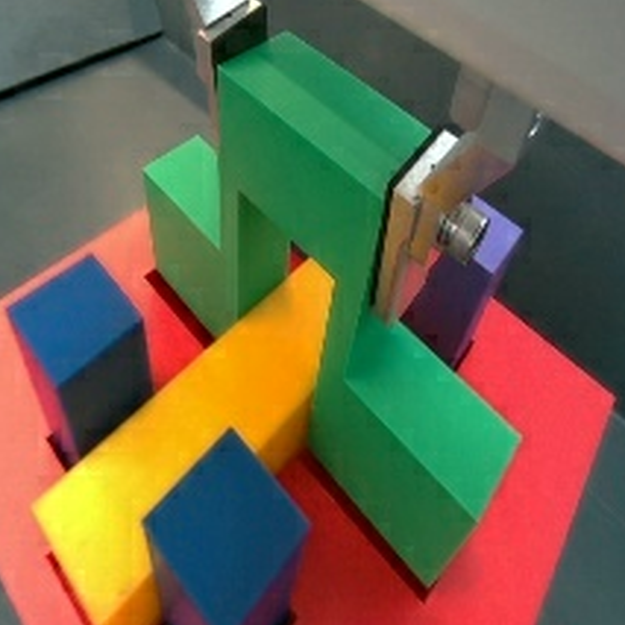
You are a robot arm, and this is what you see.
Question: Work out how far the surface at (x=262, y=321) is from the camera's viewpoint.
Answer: 7.1 inches.

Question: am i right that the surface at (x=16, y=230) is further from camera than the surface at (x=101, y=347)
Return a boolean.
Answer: True

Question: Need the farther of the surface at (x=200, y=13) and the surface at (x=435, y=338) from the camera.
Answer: The surface at (x=435, y=338).

